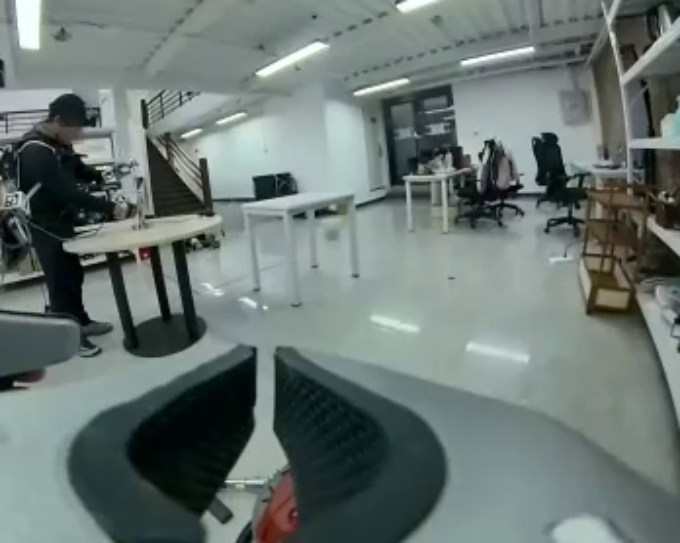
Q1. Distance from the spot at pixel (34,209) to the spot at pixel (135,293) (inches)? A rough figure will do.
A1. 58 inches

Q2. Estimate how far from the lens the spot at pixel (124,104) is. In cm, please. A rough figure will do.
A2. 297 centimeters

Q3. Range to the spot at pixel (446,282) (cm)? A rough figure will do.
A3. 247 centimeters

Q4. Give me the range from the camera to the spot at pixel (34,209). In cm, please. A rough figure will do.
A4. 105 centimeters

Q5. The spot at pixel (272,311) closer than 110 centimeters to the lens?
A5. nope

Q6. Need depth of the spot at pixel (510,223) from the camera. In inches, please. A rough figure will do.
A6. 158 inches

